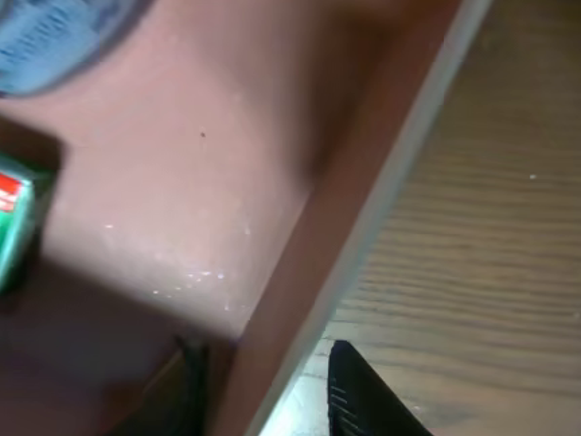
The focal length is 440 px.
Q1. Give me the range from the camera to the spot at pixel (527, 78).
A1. 17.5 cm

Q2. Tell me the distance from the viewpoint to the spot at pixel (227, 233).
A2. 18.2 cm

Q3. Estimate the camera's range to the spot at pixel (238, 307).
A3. 18.8 cm

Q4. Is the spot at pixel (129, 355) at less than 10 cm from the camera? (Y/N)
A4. N

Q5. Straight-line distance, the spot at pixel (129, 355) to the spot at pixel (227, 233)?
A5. 7.2 cm

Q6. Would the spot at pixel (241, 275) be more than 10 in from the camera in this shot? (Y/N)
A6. N

